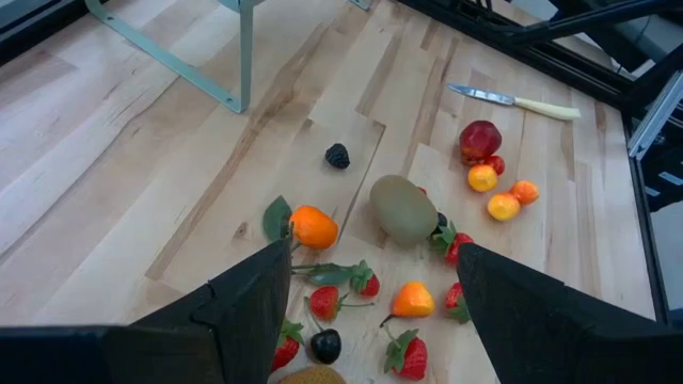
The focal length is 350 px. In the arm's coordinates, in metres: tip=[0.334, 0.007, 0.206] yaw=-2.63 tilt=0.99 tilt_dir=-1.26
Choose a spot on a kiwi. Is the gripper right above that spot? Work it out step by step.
Kiwi: at (403, 208)
Going straight down, the gripper lands at: (288, 357)
Error right in the image ~ 0.092 m
Error up in the image ~ 0.126 m
Image right, in the arm's axes = (cos(yaw), sin(yaw)) = (cos(-2.63), sin(-2.63)) = (-0.872, -0.490)
Image up, in the arm's axes = (-sin(yaw), cos(yaw)) = (0.490, -0.872)
Move = error right * image right + error up * image up = 0.092 * (-0.872, -0.490) + 0.126 * (0.490, -0.872) = (-0.018, -0.155) m
New position = tip + move = (0.334, 0.007) + (-0.018, -0.155) = (0.316, -0.148) m
Length of the move = sqrt((-0.018)**2 + (-0.155)**2) = 0.156 m
Lined up (within 0.02 m)? 0.156 >= 0.02, so no
